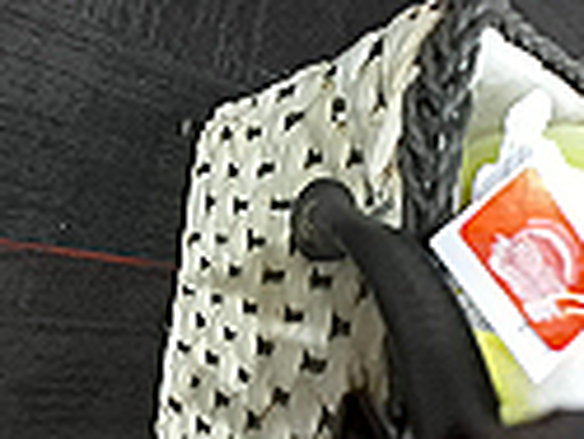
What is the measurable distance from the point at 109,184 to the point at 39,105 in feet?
0.263

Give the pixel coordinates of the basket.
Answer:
[263,291]

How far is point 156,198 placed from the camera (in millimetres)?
401

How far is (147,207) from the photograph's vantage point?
397mm

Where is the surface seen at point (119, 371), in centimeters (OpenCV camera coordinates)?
(-16.0, 14.1, 39.2)

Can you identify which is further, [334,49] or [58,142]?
[334,49]

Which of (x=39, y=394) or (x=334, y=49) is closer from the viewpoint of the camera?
(x=39, y=394)

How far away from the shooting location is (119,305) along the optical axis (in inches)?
15.31

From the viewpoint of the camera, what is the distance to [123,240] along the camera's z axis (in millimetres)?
387

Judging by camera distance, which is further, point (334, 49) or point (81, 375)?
point (334, 49)

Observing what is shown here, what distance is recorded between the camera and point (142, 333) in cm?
40.1

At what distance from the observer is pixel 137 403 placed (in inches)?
15.85

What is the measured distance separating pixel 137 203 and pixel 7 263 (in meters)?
0.111

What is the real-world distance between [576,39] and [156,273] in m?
0.827

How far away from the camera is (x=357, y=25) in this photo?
1.689 ft

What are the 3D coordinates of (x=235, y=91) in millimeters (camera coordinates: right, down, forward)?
(-57, -131, 435)

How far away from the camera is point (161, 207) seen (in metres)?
0.403

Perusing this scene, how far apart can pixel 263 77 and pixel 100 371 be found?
330 mm
